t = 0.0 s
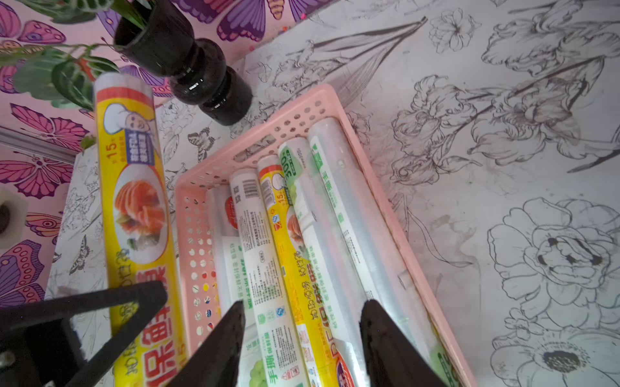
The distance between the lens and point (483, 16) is 10.9 inches.
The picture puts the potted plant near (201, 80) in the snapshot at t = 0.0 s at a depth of 13.1 inches.
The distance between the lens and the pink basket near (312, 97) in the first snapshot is 10.1 inches.
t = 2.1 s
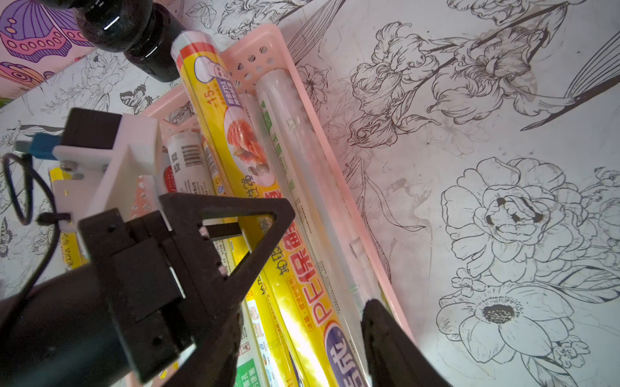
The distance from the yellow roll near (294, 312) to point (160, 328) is 3.4 inches.
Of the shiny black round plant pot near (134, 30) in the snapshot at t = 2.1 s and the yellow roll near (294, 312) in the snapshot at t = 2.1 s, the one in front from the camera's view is the yellow roll.
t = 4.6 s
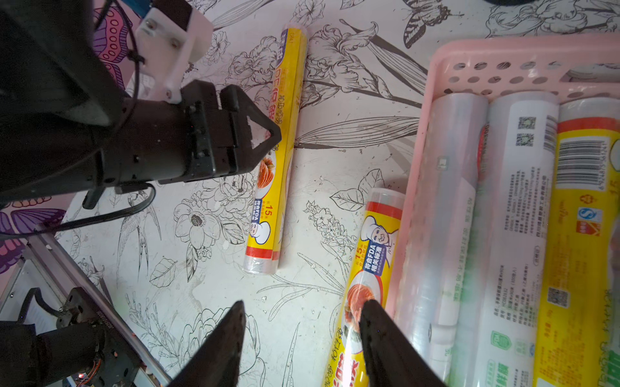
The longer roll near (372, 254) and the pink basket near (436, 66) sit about 6.3 inches from each other.
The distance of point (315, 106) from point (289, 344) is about 11.1 inches.
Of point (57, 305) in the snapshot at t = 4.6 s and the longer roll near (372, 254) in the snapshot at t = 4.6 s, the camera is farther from point (57, 305) in the snapshot at t = 4.6 s.
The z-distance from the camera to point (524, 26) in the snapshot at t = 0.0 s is 10.0 inches.
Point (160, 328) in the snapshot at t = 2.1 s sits 3.5 inches from the camera.
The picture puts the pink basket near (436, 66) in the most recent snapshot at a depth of 6.9 inches.
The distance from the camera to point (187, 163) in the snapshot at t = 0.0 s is 17.7 inches.
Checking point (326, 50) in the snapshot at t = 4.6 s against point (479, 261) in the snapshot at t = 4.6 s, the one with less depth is point (479, 261) in the snapshot at t = 4.6 s.
